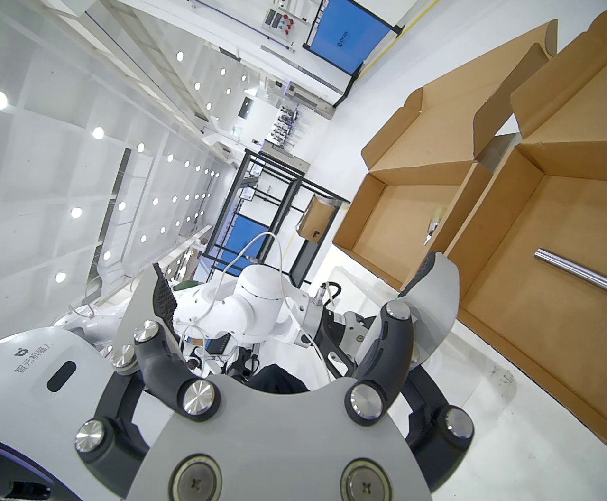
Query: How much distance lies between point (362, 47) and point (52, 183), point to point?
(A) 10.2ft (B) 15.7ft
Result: (B)
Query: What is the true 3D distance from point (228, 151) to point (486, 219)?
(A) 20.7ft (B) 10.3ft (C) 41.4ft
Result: (A)
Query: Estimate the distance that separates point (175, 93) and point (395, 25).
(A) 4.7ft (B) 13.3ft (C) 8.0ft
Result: (B)
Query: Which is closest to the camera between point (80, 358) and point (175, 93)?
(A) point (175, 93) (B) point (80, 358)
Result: (B)
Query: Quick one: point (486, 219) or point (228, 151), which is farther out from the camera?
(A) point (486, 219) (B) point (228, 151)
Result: (B)
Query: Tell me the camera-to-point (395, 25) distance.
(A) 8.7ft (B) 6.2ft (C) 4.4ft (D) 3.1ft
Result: (A)
